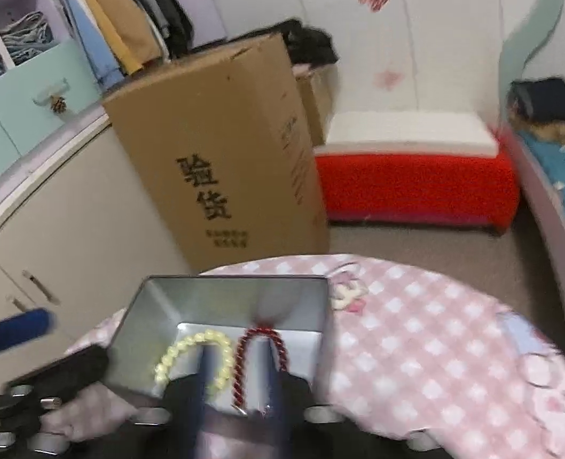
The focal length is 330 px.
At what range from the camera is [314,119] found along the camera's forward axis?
112.8 cm

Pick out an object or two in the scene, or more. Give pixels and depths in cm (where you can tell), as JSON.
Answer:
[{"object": "yellow bracelet", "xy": [186, 346]}, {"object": "tin", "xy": [154, 325], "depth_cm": 24.3}, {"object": "red bracelet", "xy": [282, 346]}]

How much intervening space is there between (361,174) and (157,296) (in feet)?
3.363

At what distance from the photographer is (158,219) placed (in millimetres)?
1053

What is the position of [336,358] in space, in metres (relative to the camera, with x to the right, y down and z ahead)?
(0.041, 0.092, 0.226)

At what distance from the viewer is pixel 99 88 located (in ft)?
2.915

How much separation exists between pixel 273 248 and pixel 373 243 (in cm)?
49.5

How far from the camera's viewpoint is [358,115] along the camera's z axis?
1.346 meters

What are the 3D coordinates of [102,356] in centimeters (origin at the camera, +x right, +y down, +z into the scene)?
(-7.7, 5.4, 12.0)

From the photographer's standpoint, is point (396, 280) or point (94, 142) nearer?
point (396, 280)

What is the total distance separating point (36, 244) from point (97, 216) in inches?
8.24

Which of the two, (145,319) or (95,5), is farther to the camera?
(95,5)

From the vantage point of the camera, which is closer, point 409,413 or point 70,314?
point 409,413

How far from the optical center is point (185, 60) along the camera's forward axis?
35.19 inches

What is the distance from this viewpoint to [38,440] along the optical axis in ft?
0.165

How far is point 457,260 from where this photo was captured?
3.752 feet

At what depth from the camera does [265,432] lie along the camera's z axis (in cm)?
16.3

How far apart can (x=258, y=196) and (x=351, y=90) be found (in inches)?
30.10
